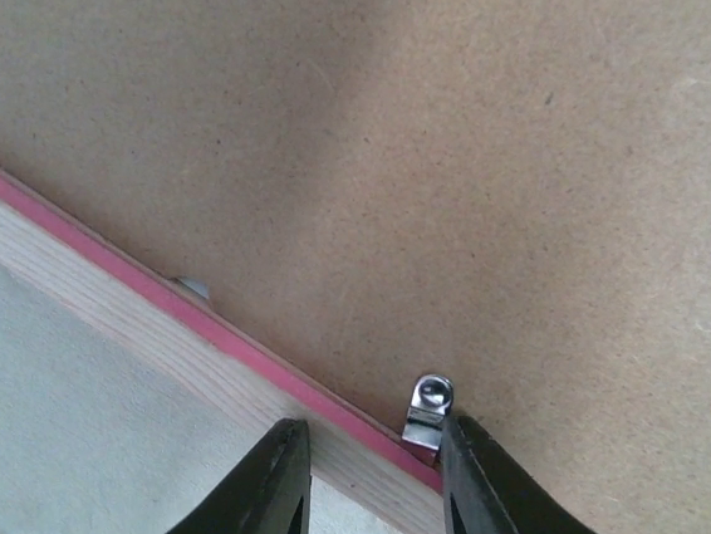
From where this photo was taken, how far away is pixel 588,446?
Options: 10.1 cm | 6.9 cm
10.1 cm
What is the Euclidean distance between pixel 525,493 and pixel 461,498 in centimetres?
2.0 cm
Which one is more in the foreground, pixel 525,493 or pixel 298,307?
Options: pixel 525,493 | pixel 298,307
pixel 525,493
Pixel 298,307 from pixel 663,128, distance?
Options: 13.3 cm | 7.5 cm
7.5 cm
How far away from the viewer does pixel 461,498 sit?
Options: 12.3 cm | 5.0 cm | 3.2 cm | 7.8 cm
7.8 cm
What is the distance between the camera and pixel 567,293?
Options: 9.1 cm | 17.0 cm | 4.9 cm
9.1 cm
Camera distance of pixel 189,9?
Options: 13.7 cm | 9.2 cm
9.2 cm
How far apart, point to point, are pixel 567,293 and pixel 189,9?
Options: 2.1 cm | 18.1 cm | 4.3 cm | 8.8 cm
8.8 cm
